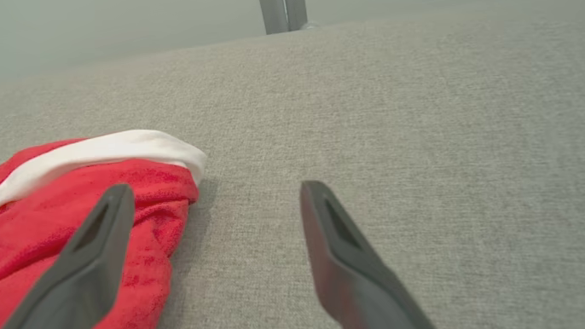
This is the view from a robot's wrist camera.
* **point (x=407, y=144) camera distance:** 24.7 cm
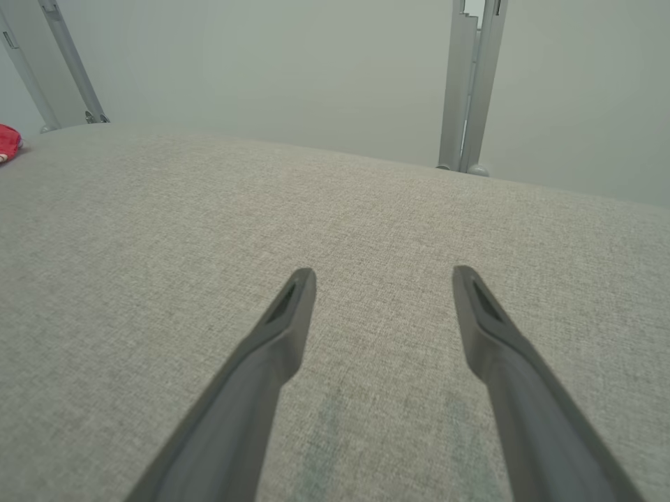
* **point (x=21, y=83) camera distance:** 87.9 cm
